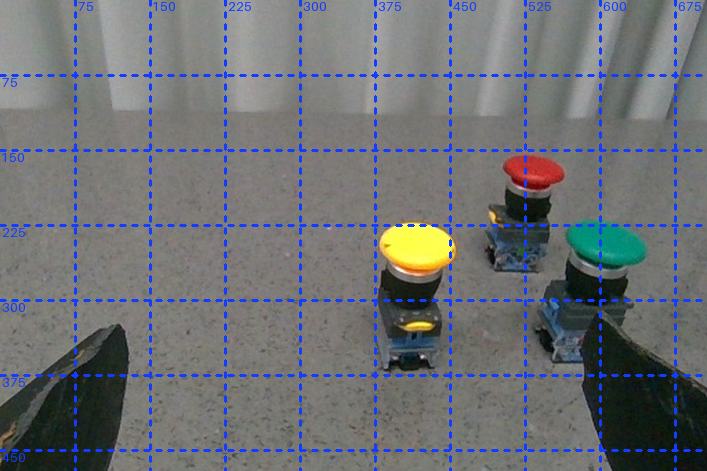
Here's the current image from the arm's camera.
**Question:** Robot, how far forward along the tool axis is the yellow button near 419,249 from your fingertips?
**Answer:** 158 millimetres.

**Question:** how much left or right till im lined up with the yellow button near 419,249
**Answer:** 54 millimetres to the right.

